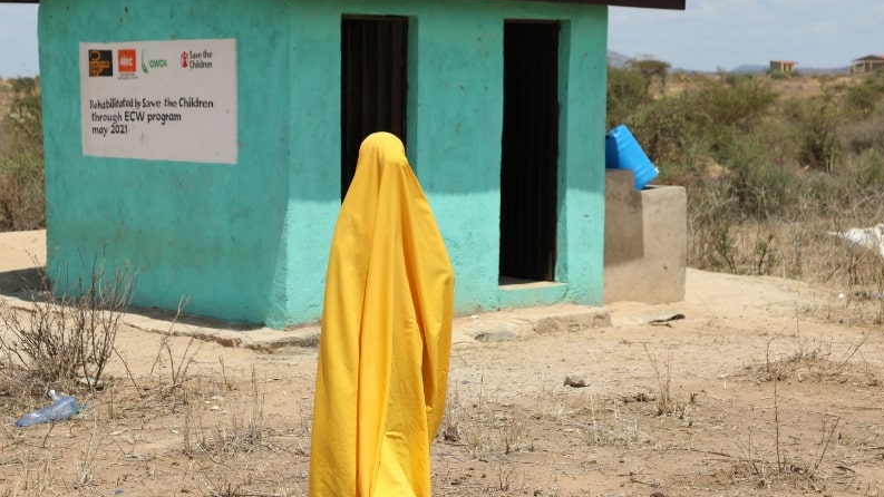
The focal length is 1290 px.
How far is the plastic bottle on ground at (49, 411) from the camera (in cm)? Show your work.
Edges: (15, 421), (79, 409)
Actual size ~ 34.9 cm
Apparent size = sqrt((79 - 15)**2 + (421 - 409)**2) = 65 px
Depth = focal length * actual size / apparent size = 1290 * 34.9 / 65 = 692.6 cm
